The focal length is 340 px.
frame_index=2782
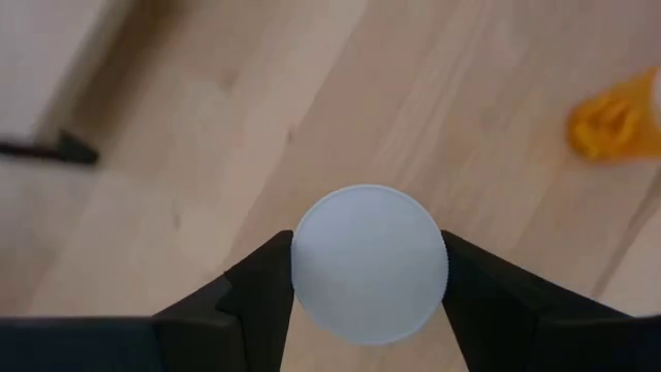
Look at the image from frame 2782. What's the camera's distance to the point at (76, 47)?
0.158 meters.
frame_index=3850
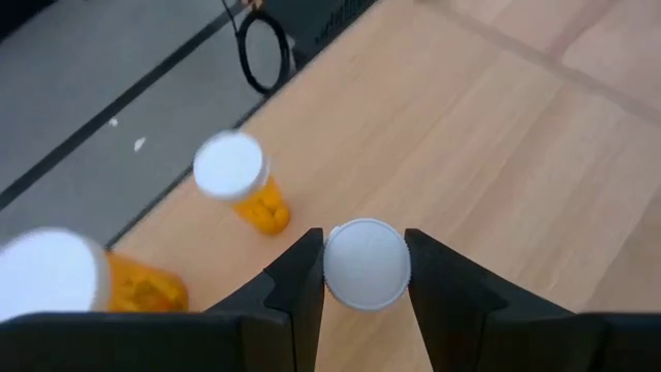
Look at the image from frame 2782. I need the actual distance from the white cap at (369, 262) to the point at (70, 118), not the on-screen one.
0.215 meters.
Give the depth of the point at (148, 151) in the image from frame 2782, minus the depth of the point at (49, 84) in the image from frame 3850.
-1.255 meters.
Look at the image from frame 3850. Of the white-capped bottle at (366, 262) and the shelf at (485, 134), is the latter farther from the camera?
Yes.
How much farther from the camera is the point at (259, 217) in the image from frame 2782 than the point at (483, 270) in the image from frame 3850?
0.118 meters.
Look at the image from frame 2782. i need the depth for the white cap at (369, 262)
0.090 meters.
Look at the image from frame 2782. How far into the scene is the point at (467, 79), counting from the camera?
0.188 meters.
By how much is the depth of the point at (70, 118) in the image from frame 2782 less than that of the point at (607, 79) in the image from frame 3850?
0.037 meters.
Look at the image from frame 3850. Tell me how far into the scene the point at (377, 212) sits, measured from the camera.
0.171 meters.
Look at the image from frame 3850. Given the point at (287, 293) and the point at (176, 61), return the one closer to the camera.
The point at (287, 293).
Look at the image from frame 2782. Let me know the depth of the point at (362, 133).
0.191 meters.
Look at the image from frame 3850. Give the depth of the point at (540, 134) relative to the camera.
0.178 meters.
